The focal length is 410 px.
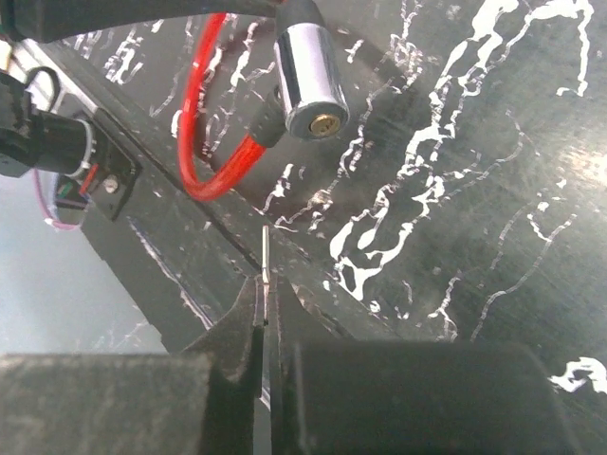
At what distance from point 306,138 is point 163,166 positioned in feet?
0.884

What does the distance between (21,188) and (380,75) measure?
0.535m

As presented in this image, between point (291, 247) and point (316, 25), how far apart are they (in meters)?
0.164

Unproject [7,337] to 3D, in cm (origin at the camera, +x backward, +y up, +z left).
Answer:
(-55.0, -15.7, 42.2)

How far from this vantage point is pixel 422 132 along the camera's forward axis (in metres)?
0.249

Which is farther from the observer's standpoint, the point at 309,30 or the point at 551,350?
the point at 551,350

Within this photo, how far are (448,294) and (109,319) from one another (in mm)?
338

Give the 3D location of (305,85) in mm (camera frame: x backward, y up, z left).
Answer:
(-146, 50, -1)

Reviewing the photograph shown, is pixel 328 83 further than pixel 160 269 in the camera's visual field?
No

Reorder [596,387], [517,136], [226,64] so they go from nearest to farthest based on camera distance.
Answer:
[596,387] → [517,136] → [226,64]

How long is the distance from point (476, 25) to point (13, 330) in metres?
0.637

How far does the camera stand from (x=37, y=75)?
0.545 m

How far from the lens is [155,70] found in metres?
0.400

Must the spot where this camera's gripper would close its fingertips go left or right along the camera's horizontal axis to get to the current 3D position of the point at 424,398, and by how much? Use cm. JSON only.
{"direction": "right", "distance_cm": 2.8}

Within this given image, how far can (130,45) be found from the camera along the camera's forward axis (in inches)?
16.87

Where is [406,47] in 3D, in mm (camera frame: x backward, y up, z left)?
(-259, 111, -63)

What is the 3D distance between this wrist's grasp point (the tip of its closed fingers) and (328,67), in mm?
83

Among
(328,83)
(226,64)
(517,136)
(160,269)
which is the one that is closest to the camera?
(328,83)

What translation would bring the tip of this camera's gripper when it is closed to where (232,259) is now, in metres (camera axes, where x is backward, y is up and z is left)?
(-0.180, -0.006, 0.039)

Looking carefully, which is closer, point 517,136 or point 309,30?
point 309,30

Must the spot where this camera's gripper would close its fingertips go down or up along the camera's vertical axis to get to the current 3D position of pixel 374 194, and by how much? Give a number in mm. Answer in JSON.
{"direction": "up", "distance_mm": 40}

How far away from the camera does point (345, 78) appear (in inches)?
11.07

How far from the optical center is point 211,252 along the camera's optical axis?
0.341 meters

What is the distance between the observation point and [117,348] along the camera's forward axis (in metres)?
0.401

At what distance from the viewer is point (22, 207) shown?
0.551 meters

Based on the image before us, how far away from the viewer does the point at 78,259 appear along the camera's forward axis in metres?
0.454

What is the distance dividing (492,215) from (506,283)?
36mm
